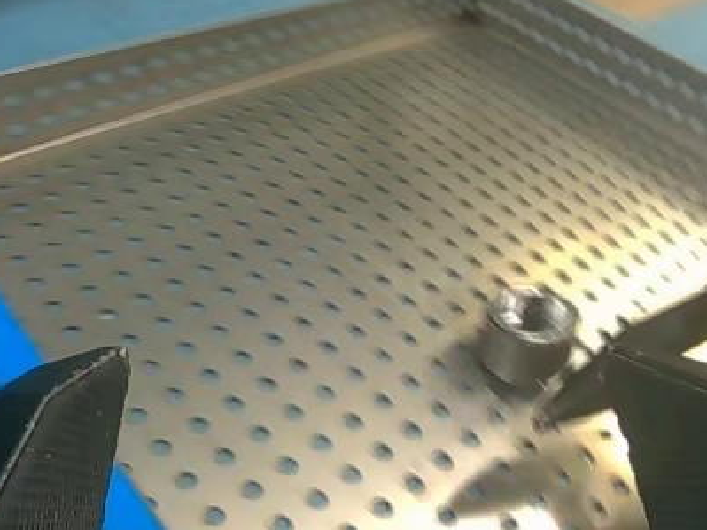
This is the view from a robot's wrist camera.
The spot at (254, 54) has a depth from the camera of 38.9 centimetres.
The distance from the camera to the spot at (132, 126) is 35.0 centimetres.
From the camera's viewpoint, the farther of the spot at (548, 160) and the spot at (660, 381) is the spot at (548, 160).
